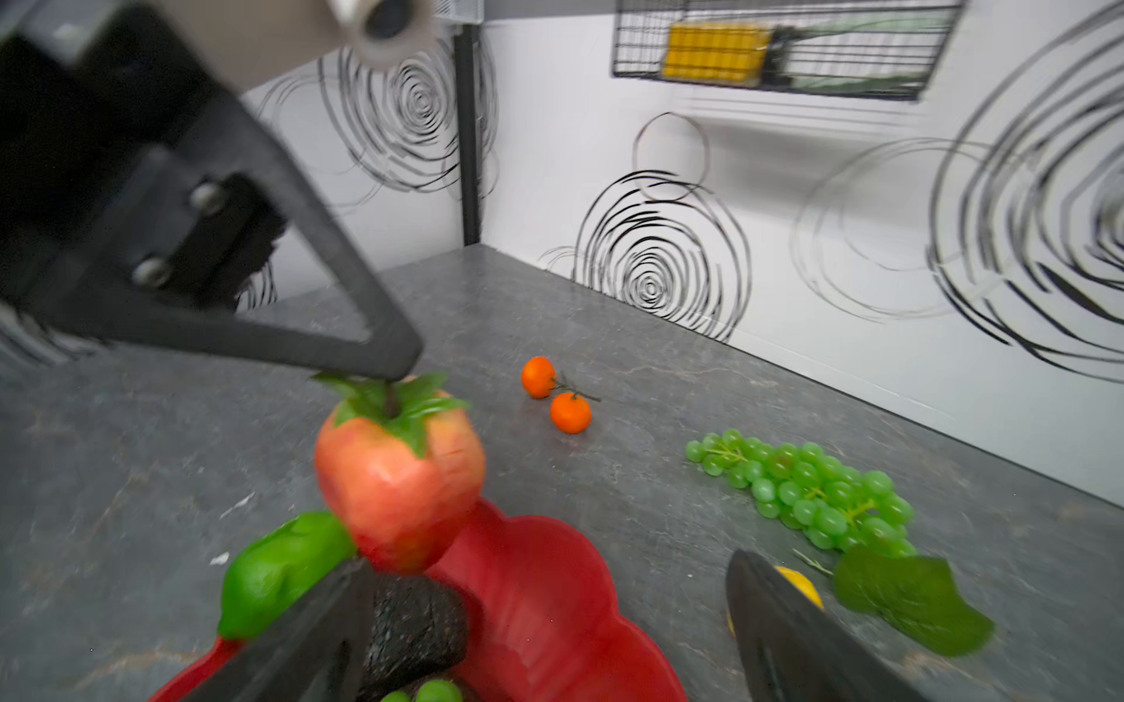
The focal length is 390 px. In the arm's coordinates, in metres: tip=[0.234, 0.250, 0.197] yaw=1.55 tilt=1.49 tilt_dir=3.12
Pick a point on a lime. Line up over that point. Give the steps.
Lime: at (280, 565)
Where the gripper would land: below the image
Error right in the image ≈ -0.126 m
Error up in the image ≈ 0.061 m
Image right, in the arm's axes = (cos(yaw), sin(yaw)) = (cos(1.55), sin(1.55)) = (0.021, 1.000)
Image up, in the arm's axes = (-sin(yaw), cos(yaw)) = (-1.000, 0.021)
Move = error right × image right + error up × image up = -0.126 × (0.021, 1.000) + 0.061 × (-1.000, 0.021) = (-0.064, -0.125) m
New position = tip + move = (0.234, 0.250) + (-0.064, -0.125) = (0.170, 0.125) m
Distance to move = √((-0.064)² + (-0.125)²) = 0.140 m
Already lined up (within 0.02 m)? 0.140 ≥ 0.02, so no
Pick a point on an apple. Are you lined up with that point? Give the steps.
Apple: at (398, 480)
Where the gripper would land: below the image
Error right in the image ≈ -0.042 m
Error up in the image ≈ 0.024 m
Image right, in the arm's axes = (cos(yaw), sin(yaw)) = (cos(1.55), sin(1.55)) = (0.021, 1.000)
Image up, in the arm's axes = (-sin(yaw), cos(yaw)) = (-1.000, 0.021)
Move = error right × image right + error up × image up = -0.042 × (0.021, 1.000) + 0.024 × (-1.000, 0.021) = (-0.025, -0.041) m
New position = tip + move = (0.234, 0.250) + (-0.025, -0.041) = (0.209, 0.209) m
Distance to move = √((-0.025)² + (-0.041)²) = 0.048 m
Lined up (within 0.02 m)? 0.048 ≥ 0.02, so no
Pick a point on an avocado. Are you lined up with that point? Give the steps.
Avocado: at (419, 626)
Where the gripper would land: below the image
Error right in the image ≈ -0.059 m
Error up in the image ≈ 0.053 m
Image right, in the arm's axes = (cos(yaw), sin(yaw)) = (cos(1.55), sin(1.55)) = (0.021, 1.000)
Image up, in the arm's axes = (-sin(yaw), cos(yaw)) = (-1.000, 0.021)
Move = error right × image right + error up × image up = -0.059 × (0.021, 1.000) + 0.053 × (-1.000, 0.021) = (-0.054, -0.058) m
New position = tip + move = (0.234, 0.250) + (-0.054, -0.058) = (0.180, 0.192) m
Distance to move = √((-0.054)² + (-0.058)²) = 0.079 m
Lined up (within 0.02 m)? 0.079 ≥ 0.02, so no
